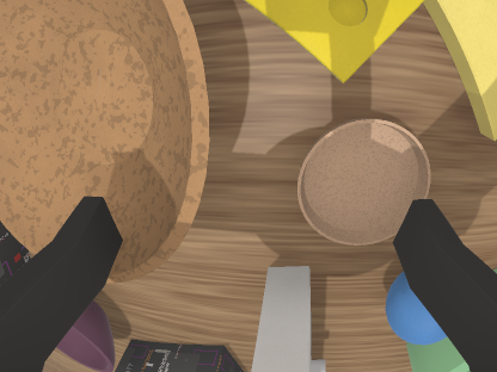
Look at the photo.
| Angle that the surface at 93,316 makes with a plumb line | 35° |
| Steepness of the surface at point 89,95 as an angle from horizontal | 0° |
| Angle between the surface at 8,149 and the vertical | 40° |
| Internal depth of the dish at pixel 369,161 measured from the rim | 0.7 centimeters |
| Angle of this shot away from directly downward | 28° |
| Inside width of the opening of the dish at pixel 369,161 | 5.3 centimeters |
